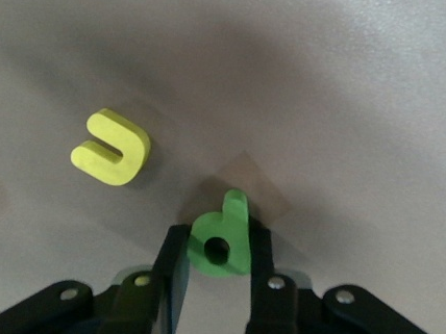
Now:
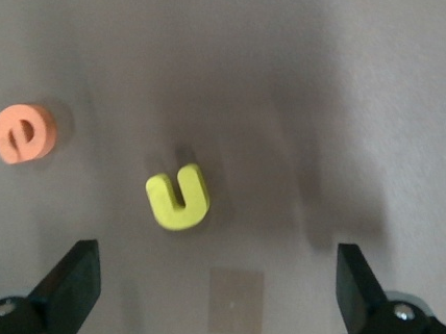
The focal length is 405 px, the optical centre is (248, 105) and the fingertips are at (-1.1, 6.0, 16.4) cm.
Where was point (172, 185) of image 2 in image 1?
[99, 144]
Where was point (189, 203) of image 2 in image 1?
[122, 148]
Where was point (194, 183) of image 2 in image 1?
[111, 127]
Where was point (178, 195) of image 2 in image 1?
[110, 148]
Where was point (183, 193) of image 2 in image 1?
[111, 143]
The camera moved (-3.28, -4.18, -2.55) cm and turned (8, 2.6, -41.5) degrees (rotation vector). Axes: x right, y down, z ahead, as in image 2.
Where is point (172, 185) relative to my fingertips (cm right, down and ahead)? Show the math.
Match in image 1: (99, 144)
Lens distortion: small
With the camera's turn undone = (99, 144) rotated by (-8, -2.6, 41.5) degrees = (71, 80)
Shift in y = 80 - 185 = -105 px
Pixels from centre = 80 - 105 = -25 px
Depth = (focal length * move down - pixels from centre * move ahead) / shift = (405 * (-4.18) - (-25) * (-2.55)) / (-105) = (-1692.9 - 63.75) / (-105) = -1756.65 / (-105) = 16.7 cm
Right of the camera = (x - centre x) * depth / focal length = (172 - 248) * 16.7 / 405 = -3.1 cm
Down from the camera = (y - centre y) * depth / focal length = (185 - 105) * 16.7 / 405 = 3.3 cm
From the fingertips = (right, down, depth) - fingertips = (-3.1, 3.3, 16.7) - (-1.1, 6.0, 16.4) = (-2.0, -2.7, 0.3) cm
Between the fingers? no
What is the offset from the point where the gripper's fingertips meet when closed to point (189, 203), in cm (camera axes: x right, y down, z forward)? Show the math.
Match in image 1: (122, 148)
Lens distortion: small
With the camera's turn undone = (122, 148) rotated by (-8, -2.6, 41.5) degrees = (85, 98)
Shift in y = 98 - 203 = -105 px
Pixels from centre = 98 - 105 = -7 px
Depth = (focal length * move down - pixels from centre * move ahead) / shift = (405 * (-4.18) - (-7) * (-2.55)) / (-105) = (-1692.9 - 17.85) / (-105) = -1710.75 / (-105) = 16.3 cm
Right of the camera = (x - centre x) * depth / focal length = (189 - 248) * 16.3 / 405 = -2.4 cm
Down from the camera = (y - centre y) * depth / focal length = (203 - 105) * 16.3 / 405 = 3.9 cm
From the fingertips = (right, down, depth) - fingertips = (-2.4, 3.9, 16.3) - (-1.1, 6.0, 16.4) = (-1.3, -2.1, -0.1) cm
Between the fingers? no
